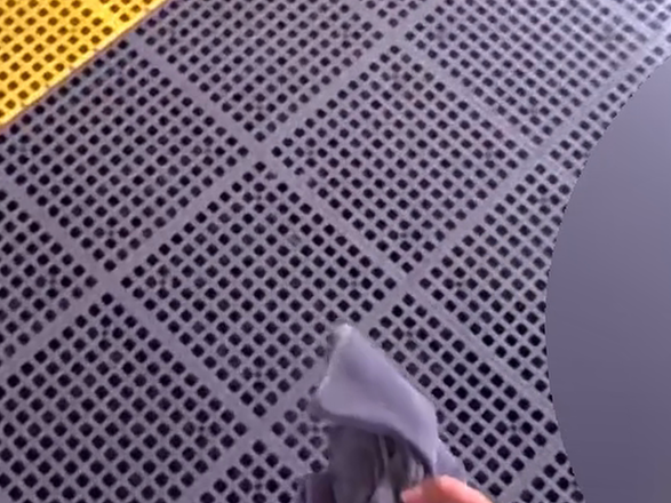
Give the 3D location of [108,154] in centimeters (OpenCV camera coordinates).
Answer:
(-40.4, -17.0, 158.2)

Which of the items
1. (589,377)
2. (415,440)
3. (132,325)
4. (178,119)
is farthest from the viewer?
(589,377)

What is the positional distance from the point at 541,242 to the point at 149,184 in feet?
2.27

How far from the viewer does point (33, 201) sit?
5.061 ft

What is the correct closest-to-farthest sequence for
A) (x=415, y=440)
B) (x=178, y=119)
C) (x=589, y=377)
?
(x=415, y=440) → (x=178, y=119) → (x=589, y=377)

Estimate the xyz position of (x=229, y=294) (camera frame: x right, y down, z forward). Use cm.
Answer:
(-17.8, 7.2, 147.7)

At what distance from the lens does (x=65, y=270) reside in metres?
1.50

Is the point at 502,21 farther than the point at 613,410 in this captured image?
No

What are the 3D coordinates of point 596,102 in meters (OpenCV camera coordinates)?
(0.465, -0.264, 1.631)

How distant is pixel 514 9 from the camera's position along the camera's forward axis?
1.70 m

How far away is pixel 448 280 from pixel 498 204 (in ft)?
0.54

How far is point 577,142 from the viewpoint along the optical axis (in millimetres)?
1609

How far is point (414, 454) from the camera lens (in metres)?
0.61

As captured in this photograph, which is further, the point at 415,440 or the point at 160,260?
the point at 160,260

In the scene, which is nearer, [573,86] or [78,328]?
[78,328]

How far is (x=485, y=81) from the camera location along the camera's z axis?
165.0 centimetres

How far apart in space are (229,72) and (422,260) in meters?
0.50

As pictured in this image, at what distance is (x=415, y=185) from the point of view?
5.251 feet

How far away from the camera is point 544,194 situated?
62.43 inches

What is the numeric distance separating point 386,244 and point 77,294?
1.768ft

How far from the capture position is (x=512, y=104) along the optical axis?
1633 mm

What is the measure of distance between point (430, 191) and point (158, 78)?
530mm

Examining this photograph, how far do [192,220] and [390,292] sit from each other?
36.4cm
